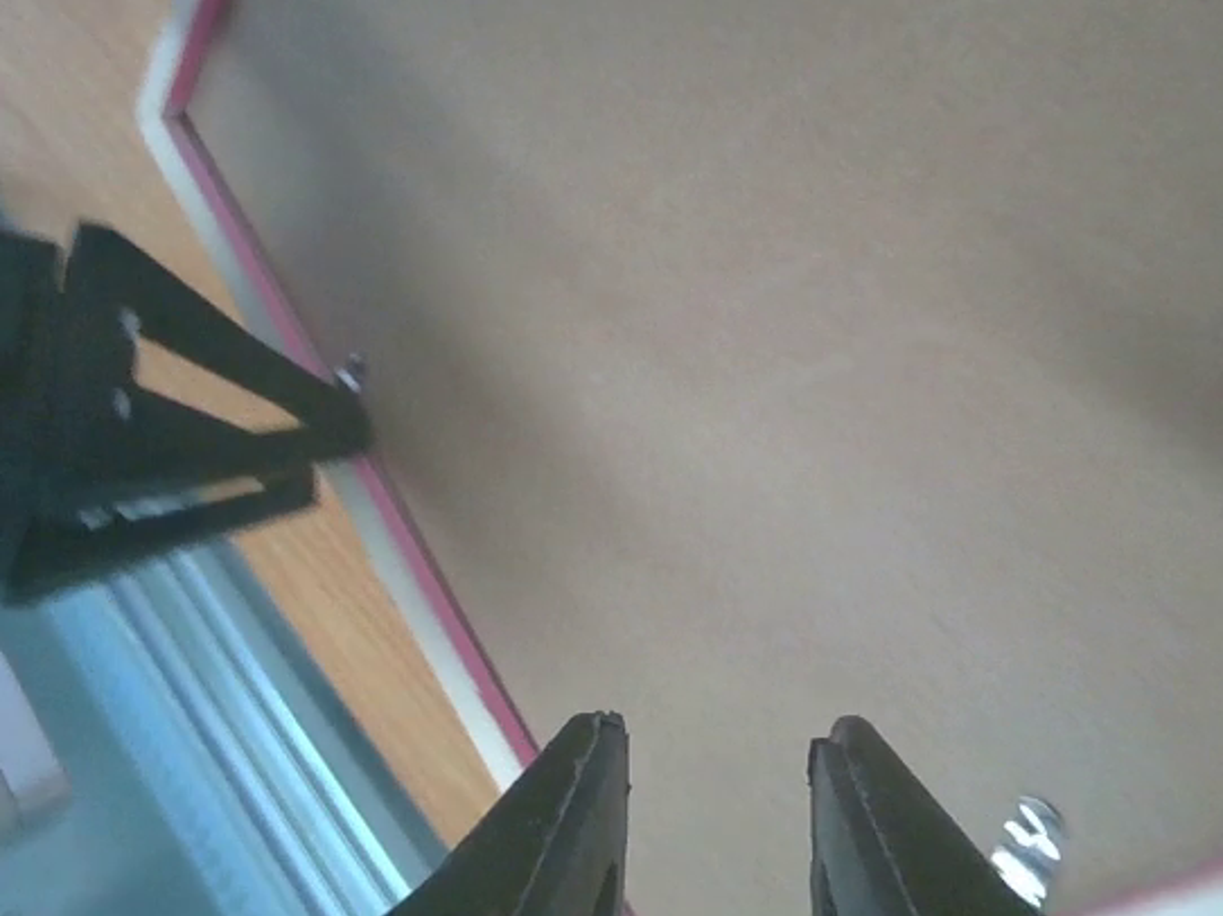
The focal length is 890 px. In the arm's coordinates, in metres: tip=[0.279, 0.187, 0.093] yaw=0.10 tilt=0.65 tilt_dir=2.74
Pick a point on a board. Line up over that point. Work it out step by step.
Board: pixel (858, 319)
Going straight down, the gripper lands at: (978, 573)
Error right in the image ≈ -0.024 m
Error up in the image ≈ 0.047 m
Image right, in the arm's axes = (cos(yaw), sin(yaw)) = (cos(0.10), sin(0.10)) = (0.995, 0.100)
Image up, in the arm's axes = (-sin(yaw), cos(yaw)) = (-0.100, 0.995)
Move = error right × image right + error up × image up = -0.024 × (0.995, 0.100) + 0.047 × (-0.100, 0.995) = (-0.029, 0.044) m
Goal = tip + move = (0.279, 0.187) + (-0.029, 0.044) = (0.250, 0.231) m
Length of the move = √((-0.029)² + 0.044²) = 0.053 m
Already lined up (within 0.02 m)? 0.053 ≥ 0.02, so no
